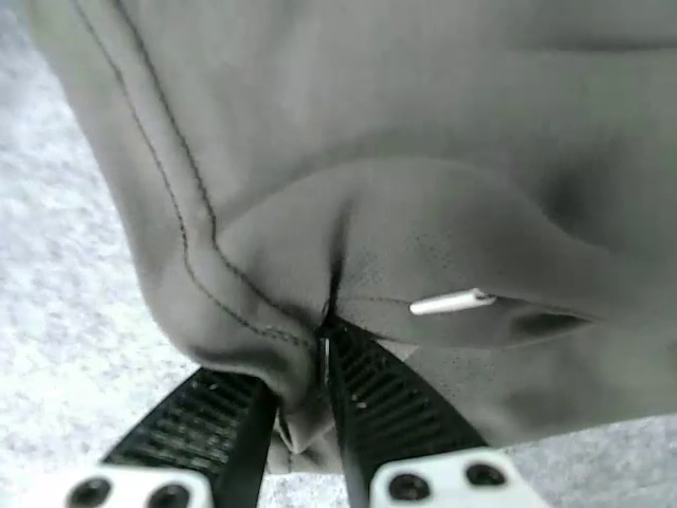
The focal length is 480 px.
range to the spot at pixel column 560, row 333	163 mm
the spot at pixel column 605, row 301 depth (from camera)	154 mm
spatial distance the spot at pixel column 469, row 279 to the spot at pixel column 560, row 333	40 mm
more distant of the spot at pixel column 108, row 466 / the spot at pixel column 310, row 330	the spot at pixel column 310, row 330
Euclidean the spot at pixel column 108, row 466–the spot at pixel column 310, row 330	70 mm
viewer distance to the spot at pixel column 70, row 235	123 mm
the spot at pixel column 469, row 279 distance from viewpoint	152 mm
